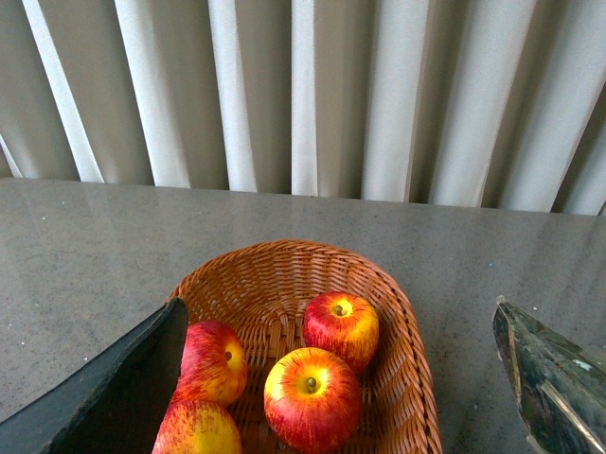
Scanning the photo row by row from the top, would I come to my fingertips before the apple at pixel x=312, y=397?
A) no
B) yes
B)
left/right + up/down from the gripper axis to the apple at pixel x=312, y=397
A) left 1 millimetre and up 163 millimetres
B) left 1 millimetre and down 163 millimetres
B)
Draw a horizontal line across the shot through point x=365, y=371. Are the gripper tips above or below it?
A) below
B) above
B)
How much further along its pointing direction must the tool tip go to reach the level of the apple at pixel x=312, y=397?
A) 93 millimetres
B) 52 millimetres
A)
